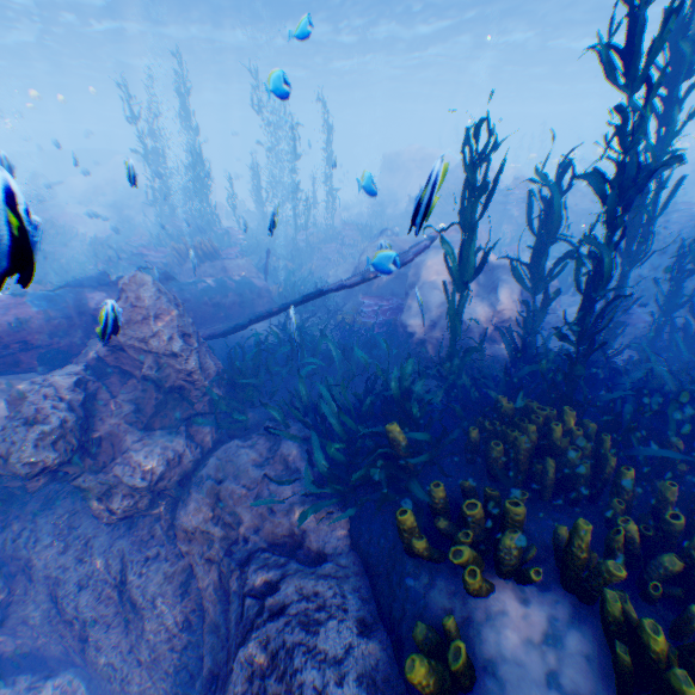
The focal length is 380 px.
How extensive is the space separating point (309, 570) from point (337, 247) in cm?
1601

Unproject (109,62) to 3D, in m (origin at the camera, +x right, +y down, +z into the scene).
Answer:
(-19.88, -23.76, 32.03)

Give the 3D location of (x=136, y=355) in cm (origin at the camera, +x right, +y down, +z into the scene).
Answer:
(-339, 13, 616)

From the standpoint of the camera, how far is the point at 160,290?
6.15 meters

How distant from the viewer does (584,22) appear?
25664 millimetres

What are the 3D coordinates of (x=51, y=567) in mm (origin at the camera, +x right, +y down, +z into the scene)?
(-4592, 3425, 5941)

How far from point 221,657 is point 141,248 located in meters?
15.7

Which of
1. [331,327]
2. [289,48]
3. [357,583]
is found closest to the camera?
[357,583]

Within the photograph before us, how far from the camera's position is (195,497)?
5.09m

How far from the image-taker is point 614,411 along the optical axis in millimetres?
4811

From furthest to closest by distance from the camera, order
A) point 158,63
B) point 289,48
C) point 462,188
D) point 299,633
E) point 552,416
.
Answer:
point 158,63 → point 289,48 → point 462,188 → point 552,416 → point 299,633

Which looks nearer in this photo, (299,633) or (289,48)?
(299,633)

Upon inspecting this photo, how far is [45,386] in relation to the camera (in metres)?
5.35

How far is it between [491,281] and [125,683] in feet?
32.0

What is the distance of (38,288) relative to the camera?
9.04m

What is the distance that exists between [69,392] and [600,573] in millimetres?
6451

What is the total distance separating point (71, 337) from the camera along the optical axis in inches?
278

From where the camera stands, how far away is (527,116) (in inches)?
2730

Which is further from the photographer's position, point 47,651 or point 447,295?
point 47,651

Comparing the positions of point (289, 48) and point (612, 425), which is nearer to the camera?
point (612, 425)

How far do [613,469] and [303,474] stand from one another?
135 inches

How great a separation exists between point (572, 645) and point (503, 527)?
862mm

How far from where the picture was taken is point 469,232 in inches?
191
